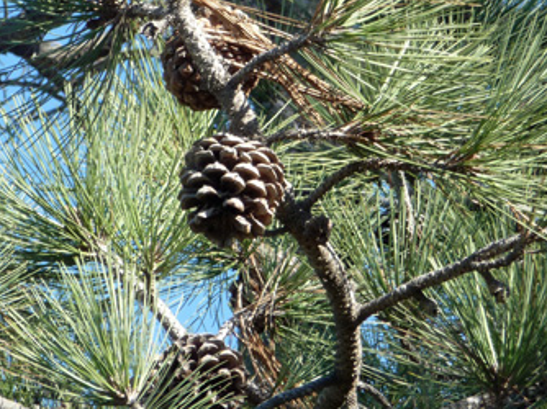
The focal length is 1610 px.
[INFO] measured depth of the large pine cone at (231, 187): 1.39 m
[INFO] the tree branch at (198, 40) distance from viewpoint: 1.50 m
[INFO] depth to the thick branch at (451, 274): 1.50 m
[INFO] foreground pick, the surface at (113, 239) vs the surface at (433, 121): the surface at (433, 121)
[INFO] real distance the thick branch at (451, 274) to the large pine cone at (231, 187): 0.25 m
